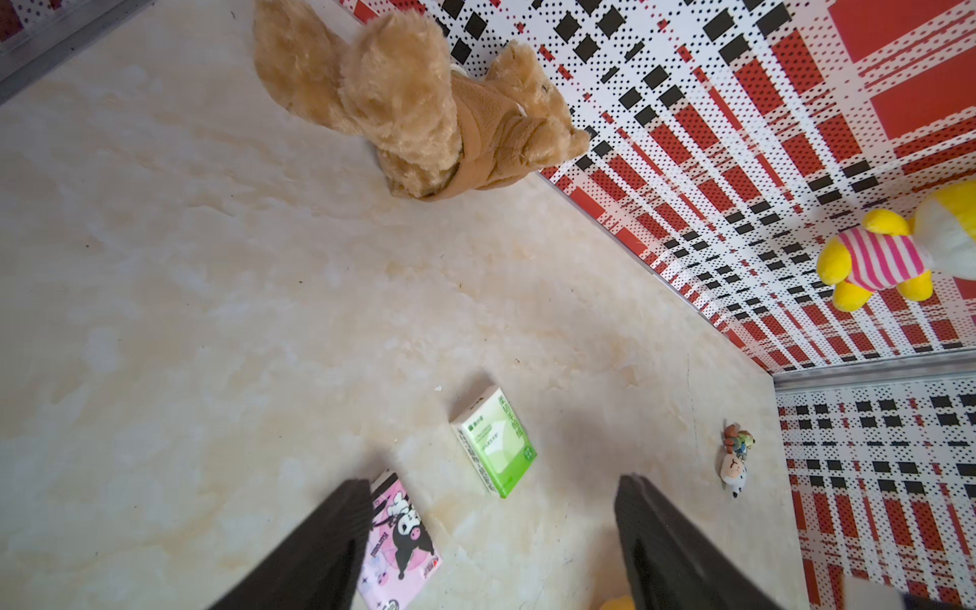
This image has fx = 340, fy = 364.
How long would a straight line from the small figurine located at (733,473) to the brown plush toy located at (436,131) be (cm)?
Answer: 63.4 cm
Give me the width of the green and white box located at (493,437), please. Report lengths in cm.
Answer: 5.5 cm
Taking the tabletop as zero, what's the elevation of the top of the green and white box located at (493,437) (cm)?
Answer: 3.0 cm
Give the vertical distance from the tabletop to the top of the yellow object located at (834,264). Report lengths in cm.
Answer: 23.1 cm
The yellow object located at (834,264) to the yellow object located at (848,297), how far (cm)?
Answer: 5.6 cm
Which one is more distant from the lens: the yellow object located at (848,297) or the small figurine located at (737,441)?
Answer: the small figurine
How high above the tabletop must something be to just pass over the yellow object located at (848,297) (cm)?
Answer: 22.9 cm
